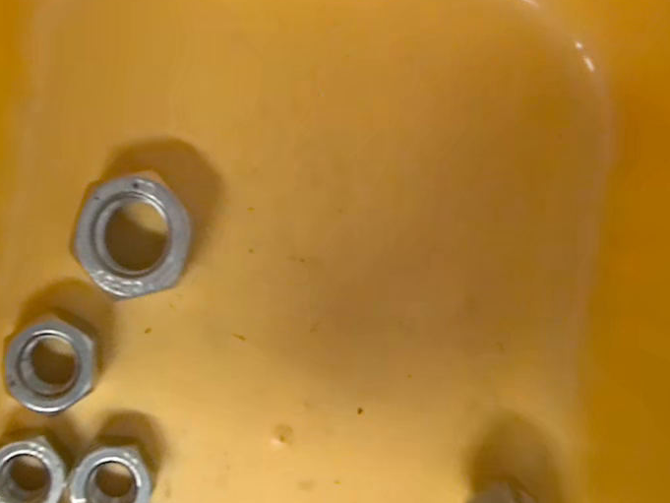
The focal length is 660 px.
Query: depth of pixel [336, 164]
Roughly is fine.
Result: about 0.16 m
Query: Say the depth of pixel [231, 476]. Roughly is fine.
Result: about 0.15 m
Query: So is pixel [241, 67] further from the camera than 0.07 m, would you say? Answer yes or no.
Result: yes
Query: Is it the case that pixel [24, 84] is closer to the camera than pixel [573, 228]? Answer yes or no.
Result: yes
Query: Guess how far pixel [402, 352] is from the lens. Roughly is fine.
Result: about 0.16 m
Query: How far off is pixel [658, 439] from whoever took this picture? Roughly is fine.
Result: about 0.15 m
Query: Please compute the straight-line distance between pixel [658, 439] and pixel [231, 476]. Roughly is fine.
Result: about 0.10 m
